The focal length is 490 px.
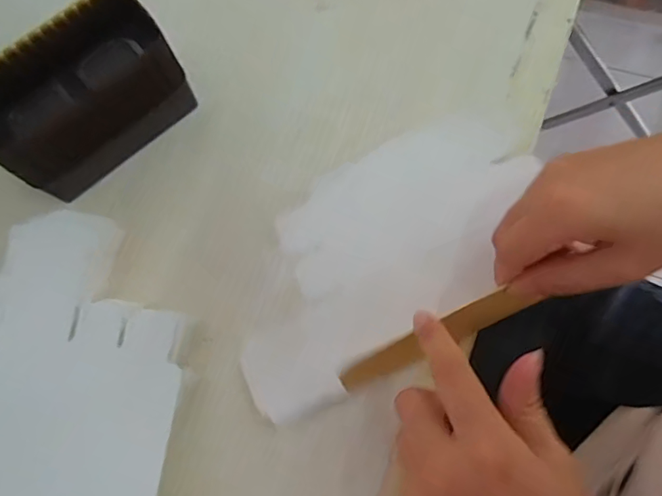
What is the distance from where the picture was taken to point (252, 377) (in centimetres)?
26.6

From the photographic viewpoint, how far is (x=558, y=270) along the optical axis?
223 millimetres

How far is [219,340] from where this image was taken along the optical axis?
10.98 inches

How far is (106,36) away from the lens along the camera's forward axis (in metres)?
0.301

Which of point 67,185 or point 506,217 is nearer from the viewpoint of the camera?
point 506,217

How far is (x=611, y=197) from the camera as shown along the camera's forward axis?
0.200m

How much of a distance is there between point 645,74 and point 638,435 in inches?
40.81

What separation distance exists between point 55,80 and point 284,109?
134 millimetres

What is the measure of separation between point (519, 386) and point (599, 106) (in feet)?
2.601

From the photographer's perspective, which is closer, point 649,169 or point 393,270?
point 649,169

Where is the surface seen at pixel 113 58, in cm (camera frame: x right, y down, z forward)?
(-13.1, -11.3, 30.5)

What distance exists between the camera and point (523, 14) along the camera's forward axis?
327mm

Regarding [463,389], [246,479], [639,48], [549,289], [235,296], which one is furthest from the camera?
[639,48]

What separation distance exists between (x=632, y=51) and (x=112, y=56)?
113.6cm

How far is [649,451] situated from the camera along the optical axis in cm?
30.7

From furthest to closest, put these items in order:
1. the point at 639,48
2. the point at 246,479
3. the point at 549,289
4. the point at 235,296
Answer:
the point at 639,48
the point at 235,296
the point at 246,479
the point at 549,289

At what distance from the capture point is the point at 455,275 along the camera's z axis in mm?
274

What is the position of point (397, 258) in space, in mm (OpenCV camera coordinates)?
(39, 6, 282)

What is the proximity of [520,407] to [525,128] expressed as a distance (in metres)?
0.174

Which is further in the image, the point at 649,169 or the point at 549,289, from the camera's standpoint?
the point at 549,289

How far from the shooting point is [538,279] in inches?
9.09

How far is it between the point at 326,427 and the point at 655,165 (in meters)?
0.199

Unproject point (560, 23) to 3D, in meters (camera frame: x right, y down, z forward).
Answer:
(0.148, -0.144, 0.321)
